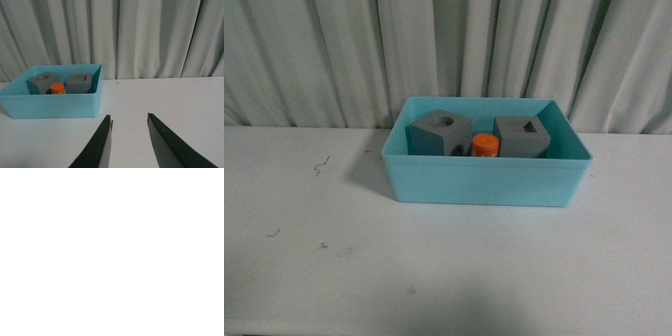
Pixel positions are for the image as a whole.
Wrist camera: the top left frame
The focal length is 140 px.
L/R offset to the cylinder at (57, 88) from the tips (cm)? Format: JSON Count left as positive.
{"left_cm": 20}

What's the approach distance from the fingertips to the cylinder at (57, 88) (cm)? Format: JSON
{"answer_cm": 34}

